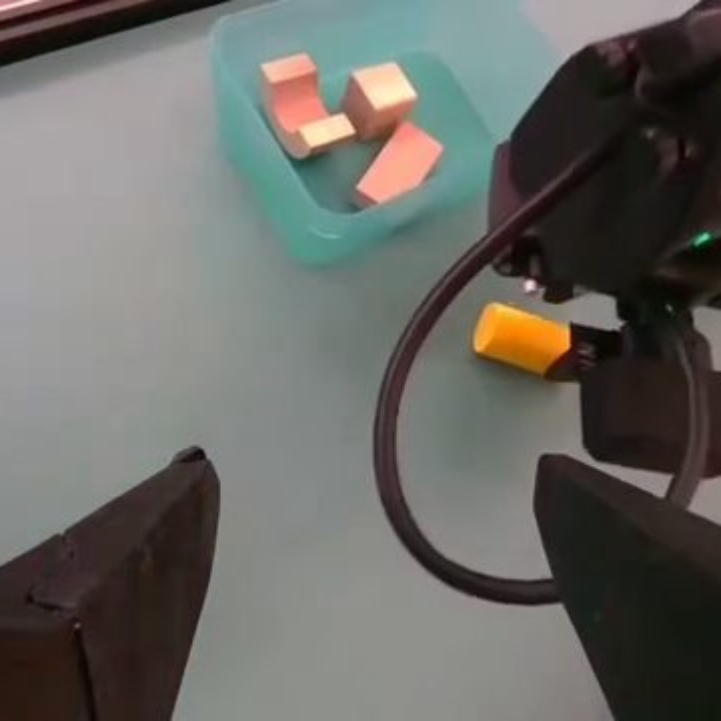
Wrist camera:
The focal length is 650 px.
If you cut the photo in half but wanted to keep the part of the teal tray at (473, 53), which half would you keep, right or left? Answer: right
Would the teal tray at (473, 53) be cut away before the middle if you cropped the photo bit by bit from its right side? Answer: yes
